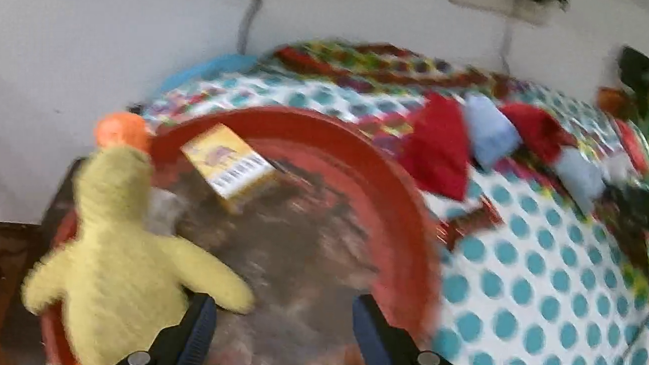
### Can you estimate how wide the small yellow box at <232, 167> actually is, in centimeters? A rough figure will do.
roughly 5cm

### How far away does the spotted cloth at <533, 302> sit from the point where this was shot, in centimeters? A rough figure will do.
roughly 18cm

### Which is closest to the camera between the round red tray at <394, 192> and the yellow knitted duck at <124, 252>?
the yellow knitted duck

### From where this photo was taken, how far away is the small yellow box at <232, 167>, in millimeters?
roughly 263mm

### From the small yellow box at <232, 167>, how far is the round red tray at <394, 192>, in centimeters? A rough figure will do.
roughly 14cm

